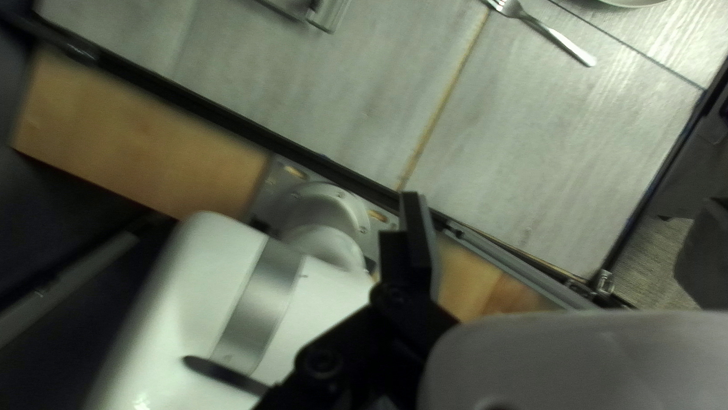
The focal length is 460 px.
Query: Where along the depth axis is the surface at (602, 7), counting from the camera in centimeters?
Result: Close to 56.0 centimeters.
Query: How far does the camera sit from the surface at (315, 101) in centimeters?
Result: The camera is 57.2 centimeters from the surface at (315, 101).
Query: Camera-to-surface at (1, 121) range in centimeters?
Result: 54.0 centimeters, roughly.
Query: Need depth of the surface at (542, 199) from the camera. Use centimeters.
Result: Estimated at 61.6 centimeters.
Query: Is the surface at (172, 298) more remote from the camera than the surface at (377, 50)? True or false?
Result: false
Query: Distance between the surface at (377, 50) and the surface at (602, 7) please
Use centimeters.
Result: Straight line: 28.0 centimeters.
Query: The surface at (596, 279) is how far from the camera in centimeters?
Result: Somewhere near 64.3 centimeters.
